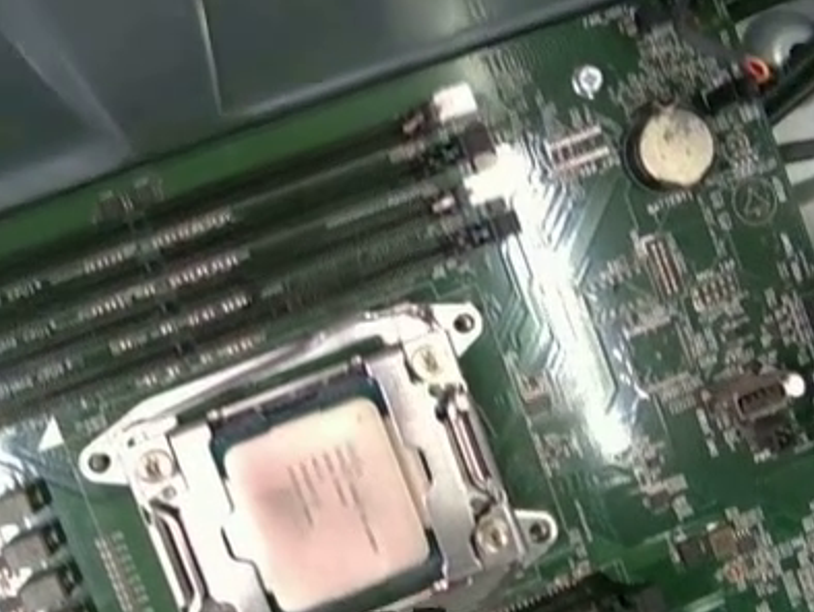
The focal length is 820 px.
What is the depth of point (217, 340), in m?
0.197
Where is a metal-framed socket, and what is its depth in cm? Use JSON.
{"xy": [153, 532], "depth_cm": 19.2}
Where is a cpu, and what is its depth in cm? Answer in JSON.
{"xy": [325, 511], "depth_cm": 19.3}
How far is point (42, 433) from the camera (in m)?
0.194
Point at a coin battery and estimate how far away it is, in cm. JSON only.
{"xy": [670, 147], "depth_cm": 20.5}
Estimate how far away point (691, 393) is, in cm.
21.2
